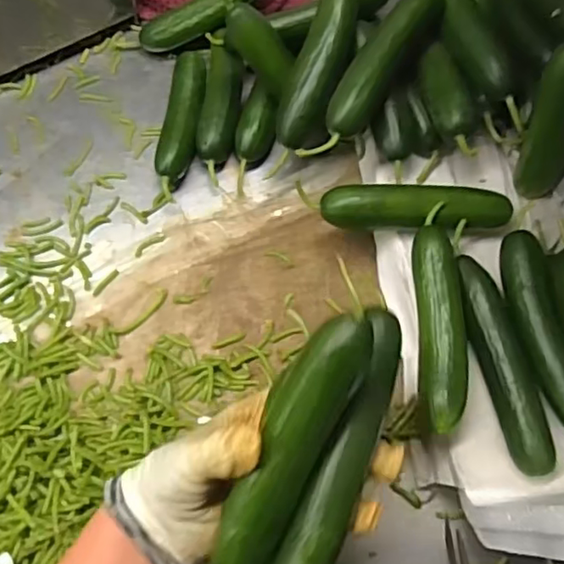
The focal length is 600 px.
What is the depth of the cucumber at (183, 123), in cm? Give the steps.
Edges: (197, 51), (167, 197)
True size ≈ 12.5 cm
Size in the image = sqrt((197 - 167)^2 + (197 - 51)^2) = 149 px
Distance from the camera = focal length * true size / size in the image = 600 * 12.5 / 149 = 50.3 cm
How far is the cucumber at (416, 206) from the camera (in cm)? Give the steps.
Edges: (318, 206), (513, 206)
True size ≈ 13.8 cm
Size in the image = 513 - 318 = 195 px
Distance from the camera = focal length * true size / size in the image = 600 * 13.8 / 195 = 42.5 cm
